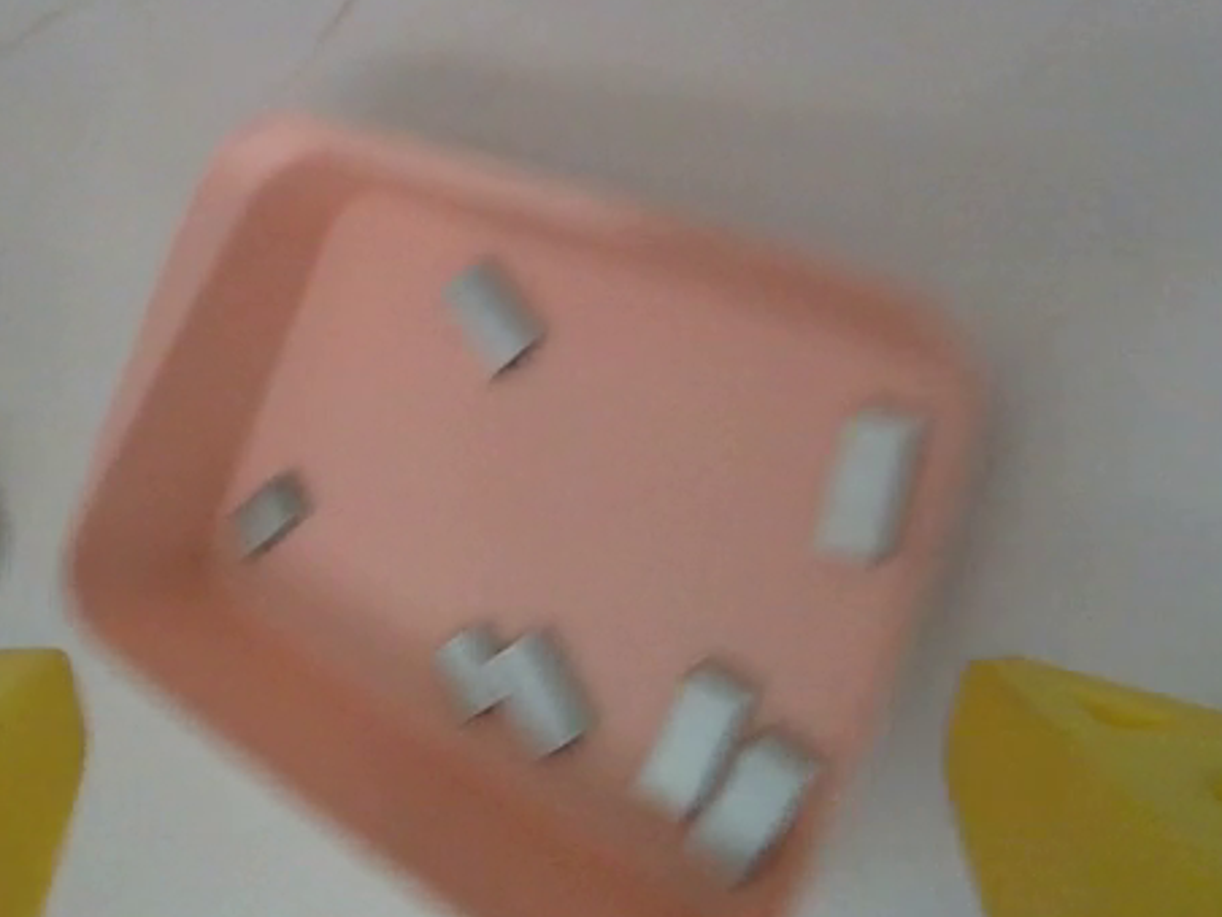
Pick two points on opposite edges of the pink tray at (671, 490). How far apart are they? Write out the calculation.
True span ≈ 18.2 cm
Edges: (110, 426), (890, 686)
Span in pixels = √((890 − 110)² + (686 − 426)²) = 822 px
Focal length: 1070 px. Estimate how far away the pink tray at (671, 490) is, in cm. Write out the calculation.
Distance = focal length × true span / span in pixels = 1070 × 18.2 / 822 = 23.7 cm
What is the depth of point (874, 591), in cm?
20.2
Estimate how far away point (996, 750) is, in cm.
8.6
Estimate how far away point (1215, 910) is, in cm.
6.1
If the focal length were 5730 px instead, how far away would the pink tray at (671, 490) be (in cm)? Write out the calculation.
Distance = focal length × true span / span in pixels = 5730 × 18.2 / 822 = 126.9 cm
